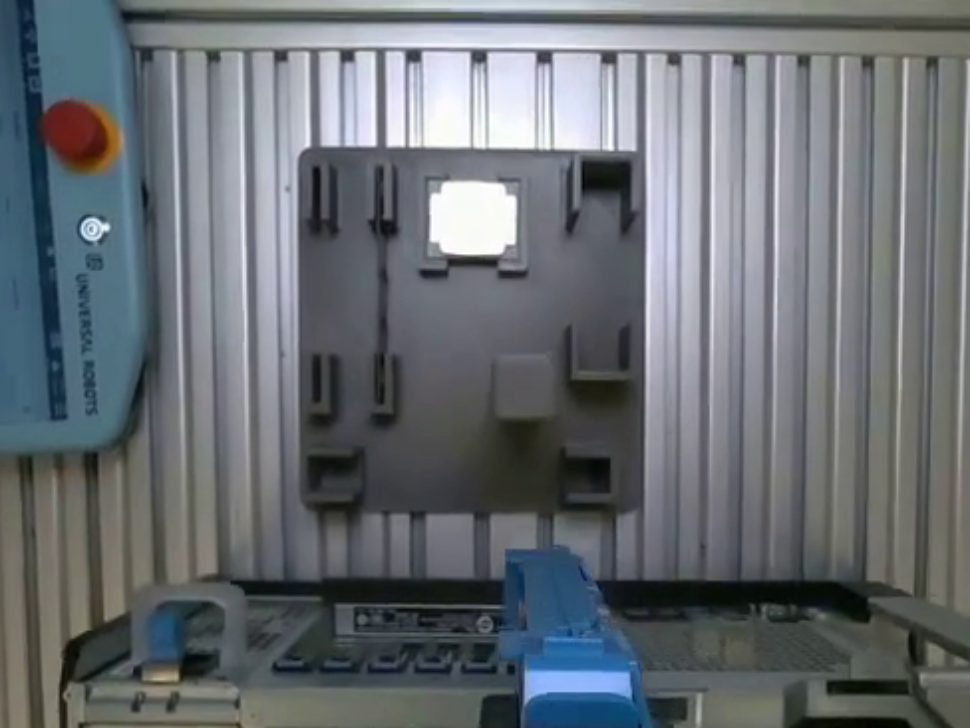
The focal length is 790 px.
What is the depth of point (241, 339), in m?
0.468
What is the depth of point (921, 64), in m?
0.474
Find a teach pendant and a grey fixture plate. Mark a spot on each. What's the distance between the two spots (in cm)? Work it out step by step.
Teach pendant: pixel (0, 213), depth ~ 43.2 cm
Grey fixture plate: pixel (474, 470), depth ~ 47.6 cm
Difference in the image plane ~ 29.9 cm
Depth difference = 47.6 - 43.2 = 4.4 cm
Total distance = sqrt(difference in the image plane**2 + depth difference**2) = sqrt(29.9**2 + 4.4**2) = 30.2 cm
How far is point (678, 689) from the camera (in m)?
0.320
